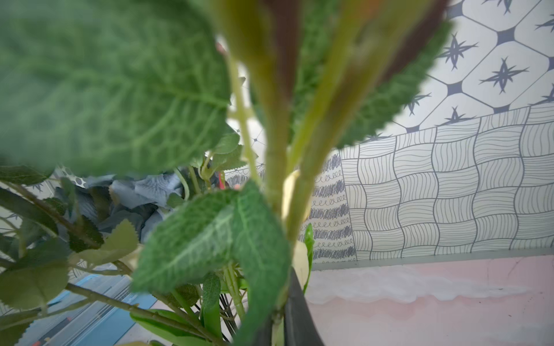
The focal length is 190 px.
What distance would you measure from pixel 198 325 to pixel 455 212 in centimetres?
50.6

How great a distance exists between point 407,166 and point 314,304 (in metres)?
0.326

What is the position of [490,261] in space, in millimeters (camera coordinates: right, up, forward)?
(424, -168, 379)

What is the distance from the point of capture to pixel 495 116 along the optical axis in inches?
13.45

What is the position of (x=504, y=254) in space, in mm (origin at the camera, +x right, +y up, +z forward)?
(471, -162, 396)

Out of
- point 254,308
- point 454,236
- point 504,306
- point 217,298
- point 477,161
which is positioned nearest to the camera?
point 254,308

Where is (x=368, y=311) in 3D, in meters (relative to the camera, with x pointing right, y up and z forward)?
(0.176, -0.246, 0.359)

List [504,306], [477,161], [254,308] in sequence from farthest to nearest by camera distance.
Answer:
1. [477,161]
2. [504,306]
3. [254,308]

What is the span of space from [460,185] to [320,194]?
0.896 feet

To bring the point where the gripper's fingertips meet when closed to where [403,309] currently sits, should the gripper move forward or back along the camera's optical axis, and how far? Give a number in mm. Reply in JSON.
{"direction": "forward", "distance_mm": 251}

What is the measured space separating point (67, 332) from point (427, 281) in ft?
2.365

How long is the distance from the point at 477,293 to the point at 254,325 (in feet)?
1.574

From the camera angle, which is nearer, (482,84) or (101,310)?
(482,84)

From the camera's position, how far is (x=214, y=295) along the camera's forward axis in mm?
178

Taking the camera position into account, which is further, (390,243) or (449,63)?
(390,243)

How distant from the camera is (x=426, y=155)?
382 millimetres

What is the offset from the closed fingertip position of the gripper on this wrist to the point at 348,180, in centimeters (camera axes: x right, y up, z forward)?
(16.2, 2.9, 33.1)

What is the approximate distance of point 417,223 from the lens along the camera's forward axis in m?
0.426

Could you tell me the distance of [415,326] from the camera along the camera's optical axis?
319 mm

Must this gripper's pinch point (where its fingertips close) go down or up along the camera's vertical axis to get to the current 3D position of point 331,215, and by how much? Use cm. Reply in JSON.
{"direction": "down", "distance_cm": 5.1}

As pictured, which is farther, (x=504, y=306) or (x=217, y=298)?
(x=504, y=306)

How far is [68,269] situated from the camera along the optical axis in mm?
130

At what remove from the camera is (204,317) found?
182 millimetres

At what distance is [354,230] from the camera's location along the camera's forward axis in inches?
18.14

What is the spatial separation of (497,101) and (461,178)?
0.441 feet

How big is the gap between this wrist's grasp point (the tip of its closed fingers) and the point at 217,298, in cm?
11.9

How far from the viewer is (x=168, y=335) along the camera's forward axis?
16.6 centimetres
